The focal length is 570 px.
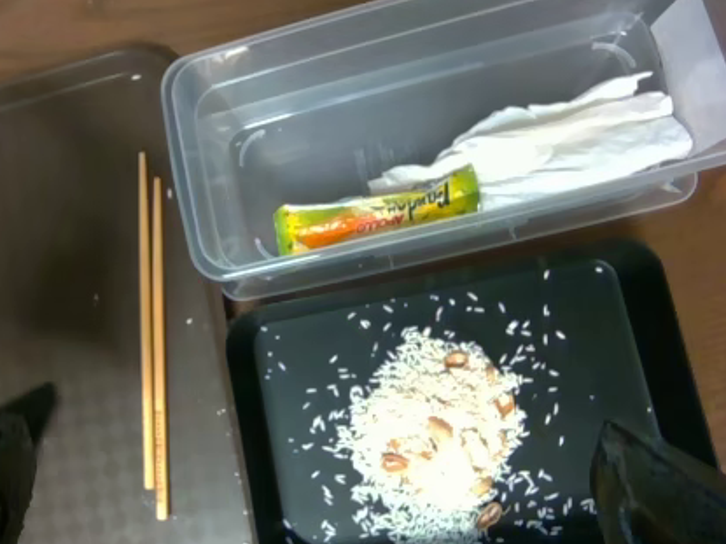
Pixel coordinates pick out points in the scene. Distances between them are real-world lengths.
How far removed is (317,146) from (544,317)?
19.4cm

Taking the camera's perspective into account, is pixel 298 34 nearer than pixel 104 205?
Yes

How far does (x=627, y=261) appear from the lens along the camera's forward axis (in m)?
0.382

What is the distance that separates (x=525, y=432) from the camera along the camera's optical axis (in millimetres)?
376

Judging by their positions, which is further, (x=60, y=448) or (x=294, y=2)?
(x=294, y=2)

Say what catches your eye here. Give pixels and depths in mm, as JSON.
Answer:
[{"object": "green-and-orange wrapper", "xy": [376, 216], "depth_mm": 367}, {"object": "white napkin", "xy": [572, 132], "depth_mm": 376}]

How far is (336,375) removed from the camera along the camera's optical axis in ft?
1.264

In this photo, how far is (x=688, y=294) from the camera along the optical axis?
38.7cm

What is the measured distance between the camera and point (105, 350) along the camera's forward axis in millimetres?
392

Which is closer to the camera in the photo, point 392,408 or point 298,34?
point 298,34

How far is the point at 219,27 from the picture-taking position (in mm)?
420

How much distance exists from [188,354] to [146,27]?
255 mm

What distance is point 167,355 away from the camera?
0.390m

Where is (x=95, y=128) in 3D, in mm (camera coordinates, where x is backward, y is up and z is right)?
(-412, 110, -204)

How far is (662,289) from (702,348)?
0.052 metres

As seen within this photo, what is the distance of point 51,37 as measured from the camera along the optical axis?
424 mm

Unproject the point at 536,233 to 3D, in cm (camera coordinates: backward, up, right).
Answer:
(-39.2, 2.6, 11.4)

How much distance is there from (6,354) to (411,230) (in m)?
0.308
